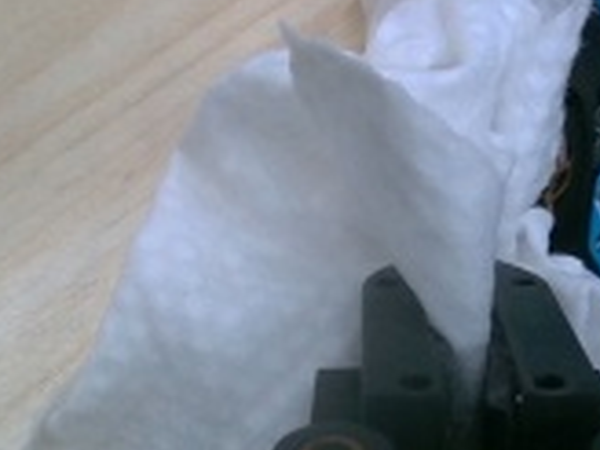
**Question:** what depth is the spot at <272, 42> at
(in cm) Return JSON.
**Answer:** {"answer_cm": 13.4}

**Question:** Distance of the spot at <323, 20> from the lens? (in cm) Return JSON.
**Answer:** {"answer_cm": 13.8}

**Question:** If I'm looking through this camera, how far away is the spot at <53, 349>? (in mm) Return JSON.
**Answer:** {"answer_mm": 109}

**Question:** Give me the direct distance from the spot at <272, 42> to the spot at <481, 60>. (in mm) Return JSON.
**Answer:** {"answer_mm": 45}

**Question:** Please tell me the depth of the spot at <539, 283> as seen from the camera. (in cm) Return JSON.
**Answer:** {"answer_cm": 8.6}

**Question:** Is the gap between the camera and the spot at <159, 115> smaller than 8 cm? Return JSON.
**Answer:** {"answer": false}

